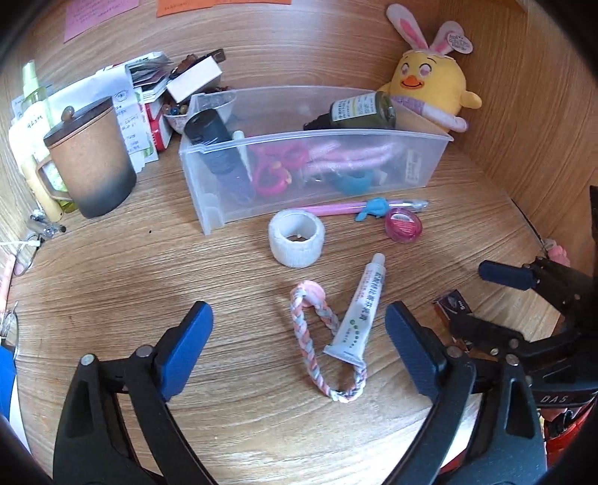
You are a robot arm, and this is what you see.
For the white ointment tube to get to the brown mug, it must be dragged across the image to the left.
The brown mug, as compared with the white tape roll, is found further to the left in the image.
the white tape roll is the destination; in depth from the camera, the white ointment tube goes farther
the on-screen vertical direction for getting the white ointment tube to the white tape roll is up
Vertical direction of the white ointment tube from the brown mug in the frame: down
